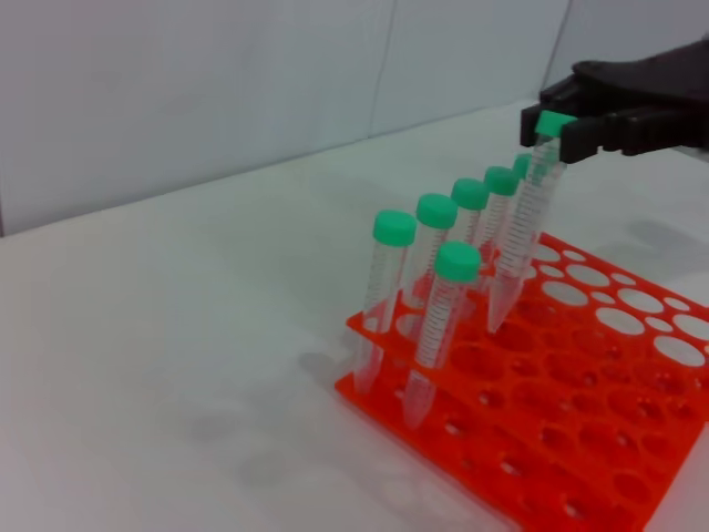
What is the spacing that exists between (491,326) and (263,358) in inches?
5.39

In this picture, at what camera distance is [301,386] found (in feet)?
1.293

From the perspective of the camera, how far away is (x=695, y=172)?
0.828m

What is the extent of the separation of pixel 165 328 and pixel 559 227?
0.386 metres

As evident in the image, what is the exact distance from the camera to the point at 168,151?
554mm

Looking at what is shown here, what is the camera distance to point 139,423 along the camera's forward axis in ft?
1.150

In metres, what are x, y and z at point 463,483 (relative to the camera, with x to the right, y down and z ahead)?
(0.059, 0.110, 0.347)

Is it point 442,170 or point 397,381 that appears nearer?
point 397,381

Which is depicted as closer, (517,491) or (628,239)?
(517,491)

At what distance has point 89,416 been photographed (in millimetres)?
350

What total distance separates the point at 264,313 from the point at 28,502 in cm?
18.4

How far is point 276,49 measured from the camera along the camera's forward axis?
585 millimetres

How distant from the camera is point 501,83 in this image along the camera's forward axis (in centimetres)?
90.0

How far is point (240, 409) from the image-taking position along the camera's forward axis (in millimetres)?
371

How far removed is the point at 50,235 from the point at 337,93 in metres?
0.312

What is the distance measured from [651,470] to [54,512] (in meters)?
0.266

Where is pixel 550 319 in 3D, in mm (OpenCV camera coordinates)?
(121, 30, 404)

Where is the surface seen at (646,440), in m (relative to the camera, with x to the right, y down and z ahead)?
(0.146, 0.084, 0.333)

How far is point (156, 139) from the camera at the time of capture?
0.539m

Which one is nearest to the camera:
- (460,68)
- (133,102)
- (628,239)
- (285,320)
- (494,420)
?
(494,420)

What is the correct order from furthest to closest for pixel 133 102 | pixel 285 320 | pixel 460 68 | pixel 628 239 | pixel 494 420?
pixel 460 68 → pixel 628 239 → pixel 133 102 → pixel 285 320 → pixel 494 420

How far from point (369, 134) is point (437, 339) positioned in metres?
0.444

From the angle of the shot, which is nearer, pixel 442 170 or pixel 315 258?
pixel 315 258
